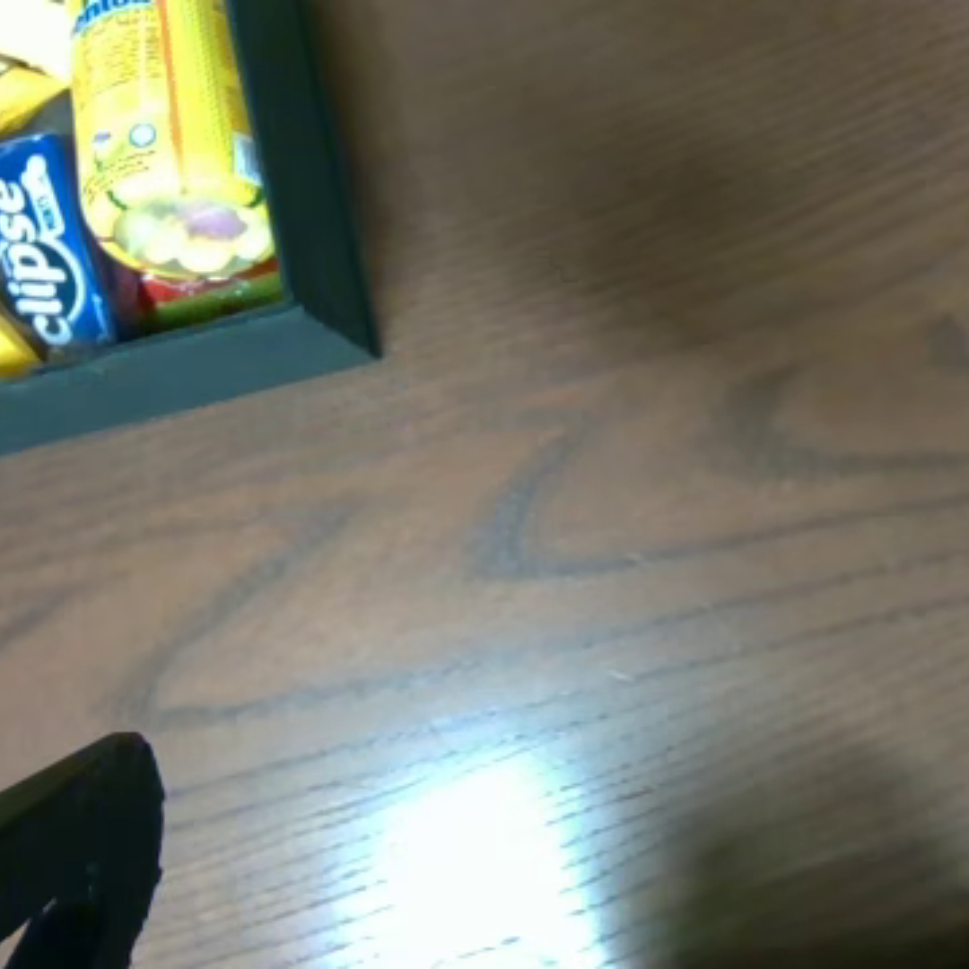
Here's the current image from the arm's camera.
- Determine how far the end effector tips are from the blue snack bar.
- 0.250 m
